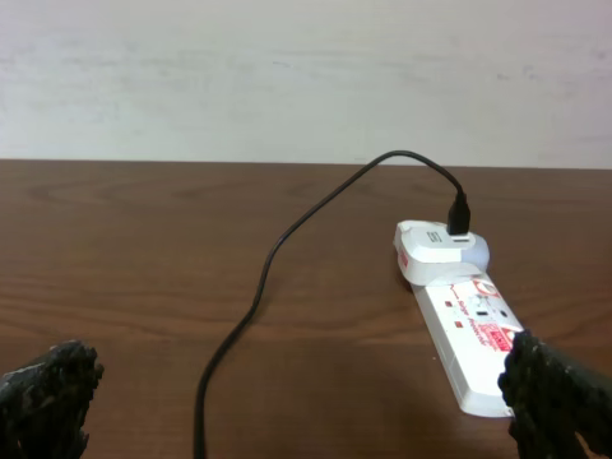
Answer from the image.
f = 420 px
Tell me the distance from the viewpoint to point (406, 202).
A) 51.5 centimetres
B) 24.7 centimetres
A
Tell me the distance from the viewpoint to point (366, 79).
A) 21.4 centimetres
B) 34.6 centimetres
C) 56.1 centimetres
C
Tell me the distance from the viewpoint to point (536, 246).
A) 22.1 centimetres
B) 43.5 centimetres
B
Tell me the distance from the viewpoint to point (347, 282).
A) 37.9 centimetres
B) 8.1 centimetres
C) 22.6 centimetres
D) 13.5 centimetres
A
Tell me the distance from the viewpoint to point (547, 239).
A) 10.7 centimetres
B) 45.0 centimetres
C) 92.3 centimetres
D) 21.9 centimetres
B
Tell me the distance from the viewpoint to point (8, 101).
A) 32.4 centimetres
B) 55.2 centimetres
B
